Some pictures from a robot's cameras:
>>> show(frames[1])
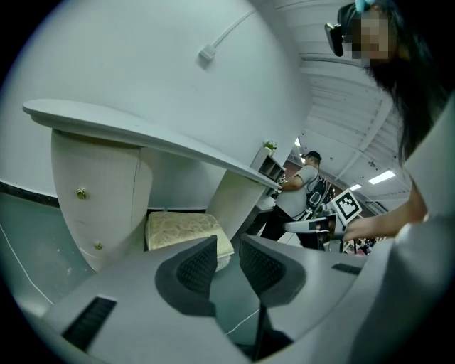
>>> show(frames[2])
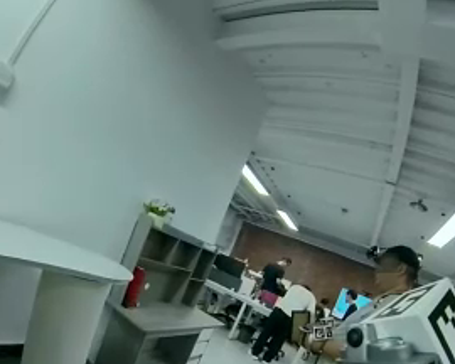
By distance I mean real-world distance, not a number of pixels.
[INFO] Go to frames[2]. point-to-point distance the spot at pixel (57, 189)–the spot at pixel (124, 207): 0.427 m
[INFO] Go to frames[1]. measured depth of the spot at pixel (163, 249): 0.071 m
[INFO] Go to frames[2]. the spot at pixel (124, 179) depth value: 1.455 m
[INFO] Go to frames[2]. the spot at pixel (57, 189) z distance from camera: 1.127 m
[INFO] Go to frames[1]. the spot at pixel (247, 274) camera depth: 0.081 m
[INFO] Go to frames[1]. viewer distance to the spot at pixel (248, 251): 0.085 m
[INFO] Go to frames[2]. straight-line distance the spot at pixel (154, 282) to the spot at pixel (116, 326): 0.472 m
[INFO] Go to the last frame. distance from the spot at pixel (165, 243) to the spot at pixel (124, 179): 0.574 m
